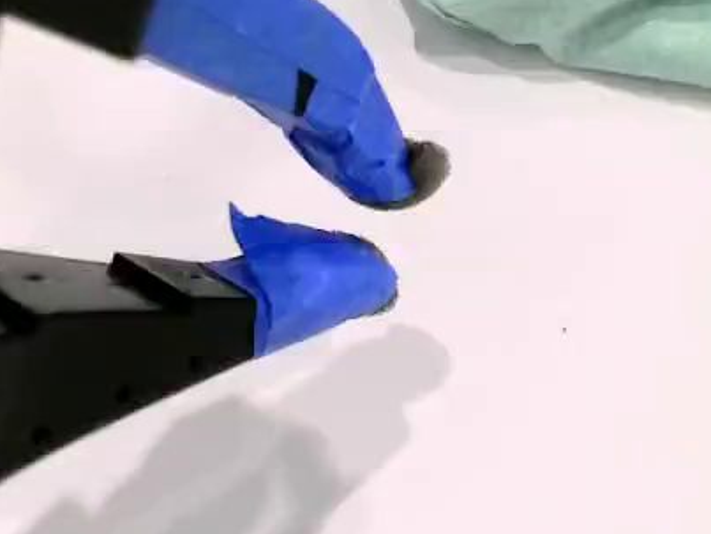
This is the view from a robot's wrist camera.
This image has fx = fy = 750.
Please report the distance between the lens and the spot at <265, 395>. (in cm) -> The photo places the spot at <265, 395> at a depth of 17.1 cm.
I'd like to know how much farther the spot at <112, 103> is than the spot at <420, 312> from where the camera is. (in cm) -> In this image, the spot at <112, 103> is behind the spot at <420, 312> by roughly 7.5 cm.
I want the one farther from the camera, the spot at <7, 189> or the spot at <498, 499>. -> Comparing how far the spot at <7, 189> and the spot at <498, 499> are from the camera, the farther is the spot at <7, 189>.
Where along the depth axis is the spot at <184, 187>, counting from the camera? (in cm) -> From where the picture was taken, the spot at <184, 187> is about 21.7 cm away.
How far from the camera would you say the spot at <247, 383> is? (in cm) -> The spot at <247, 383> is at a depth of 17.4 cm.
